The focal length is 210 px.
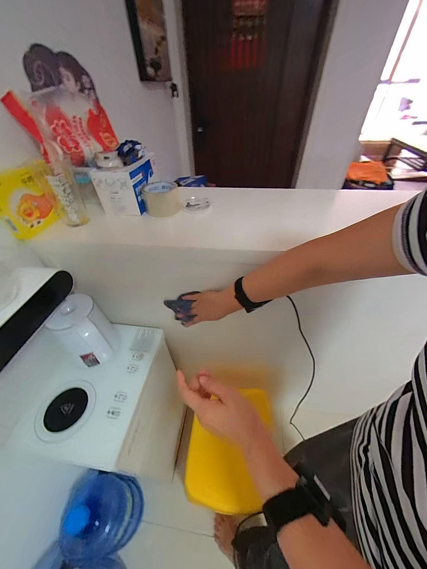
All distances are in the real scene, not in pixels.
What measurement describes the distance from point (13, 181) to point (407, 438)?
761 millimetres

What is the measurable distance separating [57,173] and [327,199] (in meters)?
0.749

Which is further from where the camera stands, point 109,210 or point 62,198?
point 109,210

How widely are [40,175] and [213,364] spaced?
2.435 ft

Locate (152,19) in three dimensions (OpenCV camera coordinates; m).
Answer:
(-0.380, -1.651, 1.297)

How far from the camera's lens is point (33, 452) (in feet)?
1.405

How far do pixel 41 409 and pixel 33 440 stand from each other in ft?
0.195

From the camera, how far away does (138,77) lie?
1.143m

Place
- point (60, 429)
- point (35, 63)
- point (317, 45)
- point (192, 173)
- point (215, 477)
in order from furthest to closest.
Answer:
point (192, 173)
point (317, 45)
point (215, 477)
point (35, 63)
point (60, 429)

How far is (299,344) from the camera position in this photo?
0.779m

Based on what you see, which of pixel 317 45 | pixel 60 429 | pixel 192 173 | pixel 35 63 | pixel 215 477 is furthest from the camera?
pixel 192 173

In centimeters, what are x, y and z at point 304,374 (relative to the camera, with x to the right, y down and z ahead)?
(33.7, 33.0, 76.8)

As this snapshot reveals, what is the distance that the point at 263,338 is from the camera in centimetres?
79.7

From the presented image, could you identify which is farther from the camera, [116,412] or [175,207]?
[175,207]

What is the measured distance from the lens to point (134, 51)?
956mm

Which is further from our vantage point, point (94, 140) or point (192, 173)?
point (192, 173)

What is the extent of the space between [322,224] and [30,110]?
833 millimetres

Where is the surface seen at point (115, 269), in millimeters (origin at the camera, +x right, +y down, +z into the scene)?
(-254, -39, 540)

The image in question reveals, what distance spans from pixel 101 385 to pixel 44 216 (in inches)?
17.21

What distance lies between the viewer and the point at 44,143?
0.476 meters

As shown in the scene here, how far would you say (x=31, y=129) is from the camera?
1.530 ft

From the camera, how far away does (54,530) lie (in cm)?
111.6

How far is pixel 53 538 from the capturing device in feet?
3.585
